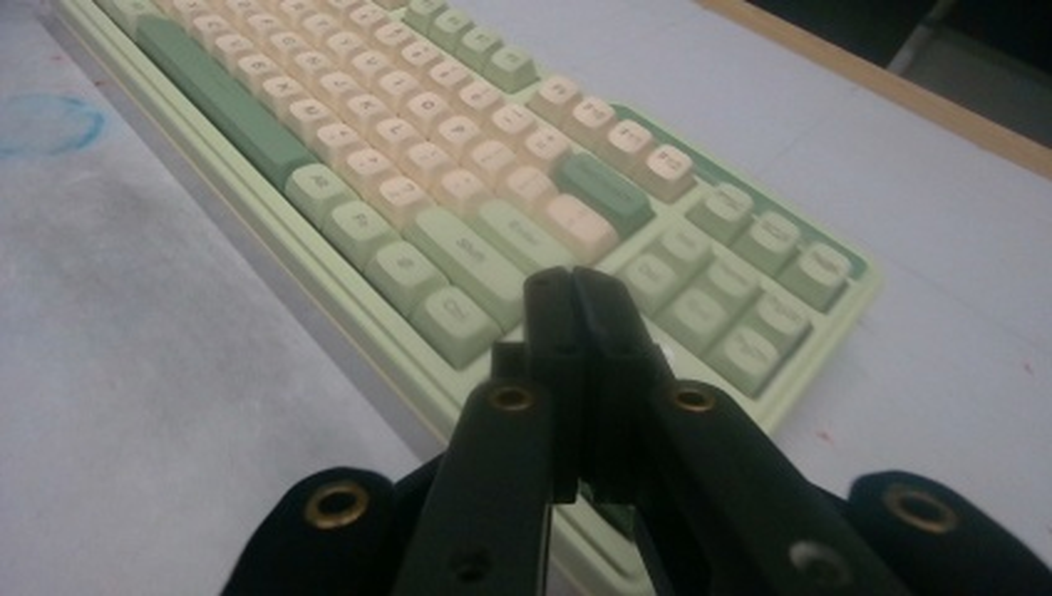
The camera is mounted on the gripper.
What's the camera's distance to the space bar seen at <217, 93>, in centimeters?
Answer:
20.3 centimeters
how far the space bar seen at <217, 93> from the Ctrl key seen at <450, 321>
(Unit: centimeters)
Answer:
13.7 centimeters
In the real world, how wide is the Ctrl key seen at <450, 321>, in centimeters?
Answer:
2.2 centimeters
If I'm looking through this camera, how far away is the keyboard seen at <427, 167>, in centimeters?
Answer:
19.0 centimeters
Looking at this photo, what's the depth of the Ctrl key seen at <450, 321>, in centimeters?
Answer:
15.4 centimeters
